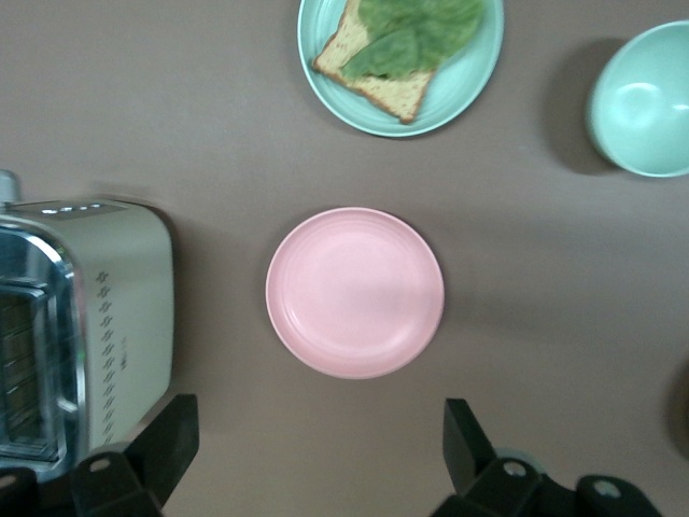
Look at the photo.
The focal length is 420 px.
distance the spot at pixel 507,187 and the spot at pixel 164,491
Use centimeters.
42.8

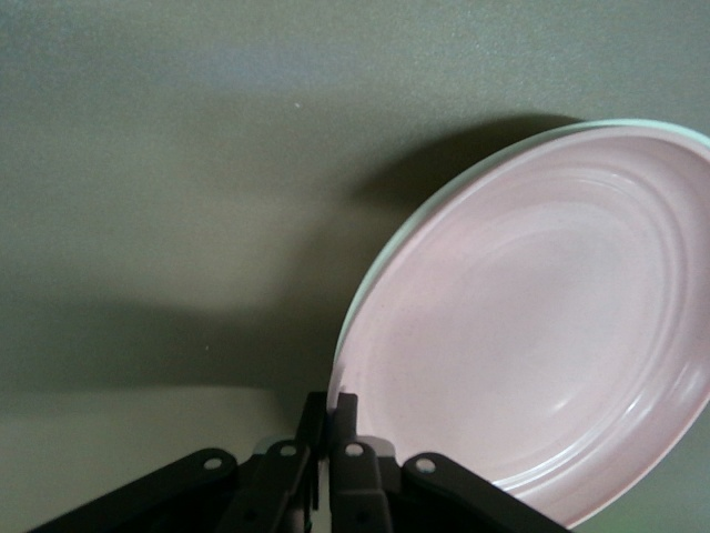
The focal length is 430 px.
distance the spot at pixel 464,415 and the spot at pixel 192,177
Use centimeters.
14.6

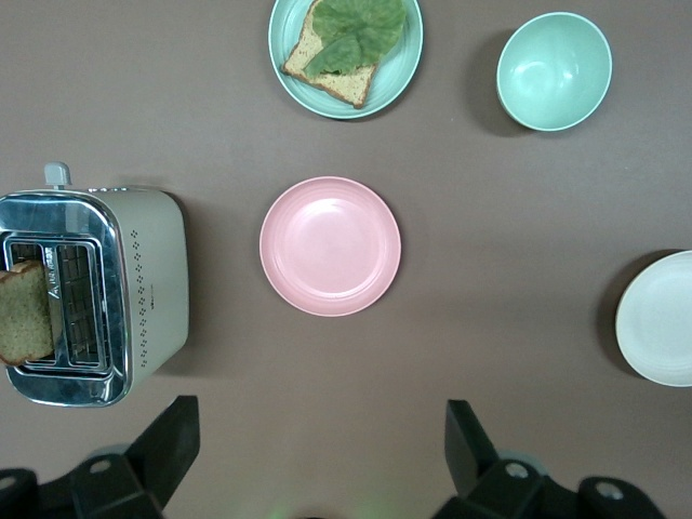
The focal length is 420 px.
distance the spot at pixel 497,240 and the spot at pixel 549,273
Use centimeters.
8.9

